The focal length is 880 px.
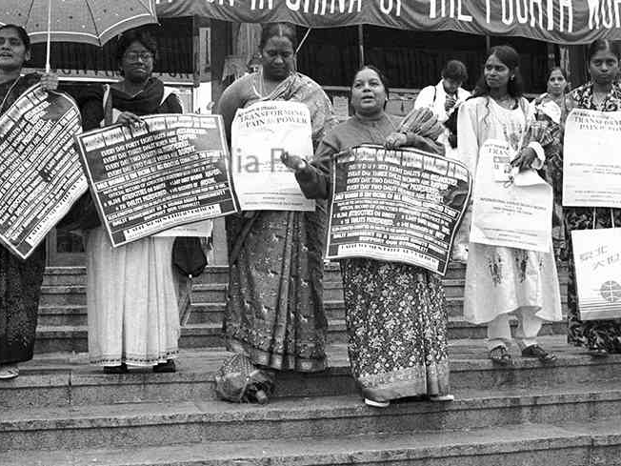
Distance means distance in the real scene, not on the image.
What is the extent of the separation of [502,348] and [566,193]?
1.02 m

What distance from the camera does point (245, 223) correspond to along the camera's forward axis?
465 centimetres

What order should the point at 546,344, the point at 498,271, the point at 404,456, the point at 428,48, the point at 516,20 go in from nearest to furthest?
1. the point at 404,456
2. the point at 498,271
3. the point at 546,344
4. the point at 516,20
5. the point at 428,48

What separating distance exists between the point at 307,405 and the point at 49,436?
4.10 ft

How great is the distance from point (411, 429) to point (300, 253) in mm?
1049

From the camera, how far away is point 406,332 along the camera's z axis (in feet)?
14.6

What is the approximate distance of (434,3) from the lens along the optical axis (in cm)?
866

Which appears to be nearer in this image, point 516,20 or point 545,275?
point 545,275

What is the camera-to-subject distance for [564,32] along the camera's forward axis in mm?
9084

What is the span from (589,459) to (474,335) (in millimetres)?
2028

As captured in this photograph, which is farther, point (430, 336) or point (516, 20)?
point (516, 20)

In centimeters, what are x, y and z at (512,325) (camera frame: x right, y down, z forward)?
(130, 59, 572)

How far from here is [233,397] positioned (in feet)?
14.7

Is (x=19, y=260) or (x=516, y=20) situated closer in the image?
(x=19, y=260)

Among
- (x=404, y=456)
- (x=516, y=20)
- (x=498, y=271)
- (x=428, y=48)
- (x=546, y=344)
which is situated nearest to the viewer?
(x=404, y=456)

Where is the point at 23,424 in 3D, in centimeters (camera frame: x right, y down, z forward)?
(-129, 85, 397)

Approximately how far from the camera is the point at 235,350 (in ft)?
14.9

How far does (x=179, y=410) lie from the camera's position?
4.29 meters

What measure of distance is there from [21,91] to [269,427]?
2119mm

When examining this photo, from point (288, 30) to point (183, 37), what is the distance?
207 inches

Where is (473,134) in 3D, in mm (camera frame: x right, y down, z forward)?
(994, -599, 5364)

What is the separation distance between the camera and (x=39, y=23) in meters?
4.76

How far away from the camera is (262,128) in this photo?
4.58 metres
